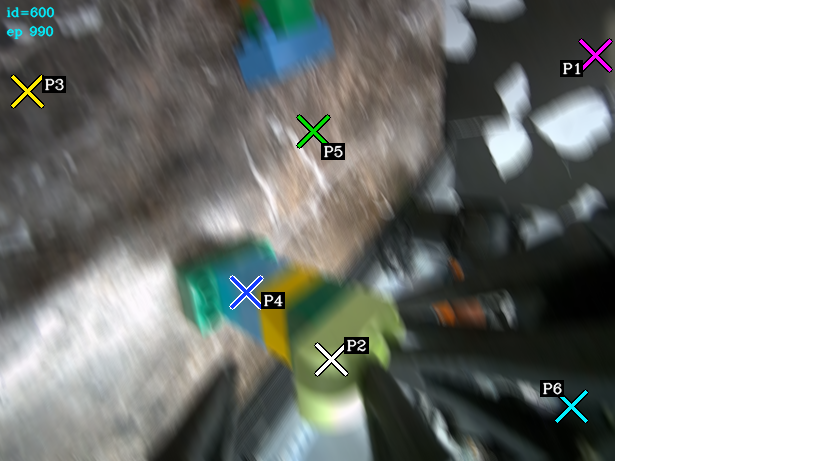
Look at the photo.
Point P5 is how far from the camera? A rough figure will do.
0.23 m
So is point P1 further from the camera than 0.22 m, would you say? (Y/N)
Y
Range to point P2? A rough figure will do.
0.09 m
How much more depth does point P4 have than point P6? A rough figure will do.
0.04 m
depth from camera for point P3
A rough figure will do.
0.09 m
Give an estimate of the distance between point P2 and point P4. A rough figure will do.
0.06 m
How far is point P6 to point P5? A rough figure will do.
0.21 m
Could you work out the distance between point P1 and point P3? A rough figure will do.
0.72 m
